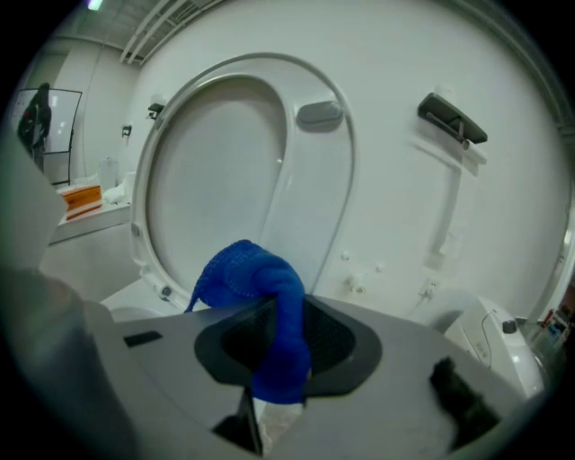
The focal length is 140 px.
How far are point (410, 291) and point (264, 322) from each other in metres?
0.147

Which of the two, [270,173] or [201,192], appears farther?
[201,192]

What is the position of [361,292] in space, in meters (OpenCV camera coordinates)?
(0.069, 0.061, 0.118)

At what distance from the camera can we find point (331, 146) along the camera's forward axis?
10.1 centimetres

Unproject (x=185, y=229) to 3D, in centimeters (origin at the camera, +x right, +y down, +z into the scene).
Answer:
(-14.5, -0.1, 15.8)

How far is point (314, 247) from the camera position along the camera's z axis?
11.6 centimetres

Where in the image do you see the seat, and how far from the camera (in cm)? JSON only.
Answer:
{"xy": [216, 181], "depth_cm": 13.8}

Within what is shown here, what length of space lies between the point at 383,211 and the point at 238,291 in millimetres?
139

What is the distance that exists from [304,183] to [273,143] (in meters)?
0.052

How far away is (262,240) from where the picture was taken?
0.129 m

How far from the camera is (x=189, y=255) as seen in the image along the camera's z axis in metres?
0.163

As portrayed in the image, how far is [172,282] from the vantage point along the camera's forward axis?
0.617 ft

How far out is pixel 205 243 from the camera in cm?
15.2

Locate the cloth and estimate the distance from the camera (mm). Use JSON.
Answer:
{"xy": [287, 314], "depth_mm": 99}

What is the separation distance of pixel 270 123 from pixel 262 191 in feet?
0.232

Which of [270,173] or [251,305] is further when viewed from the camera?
[270,173]

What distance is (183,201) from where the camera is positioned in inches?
6.01

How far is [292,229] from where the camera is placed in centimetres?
11.9

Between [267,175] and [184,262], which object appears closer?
[267,175]
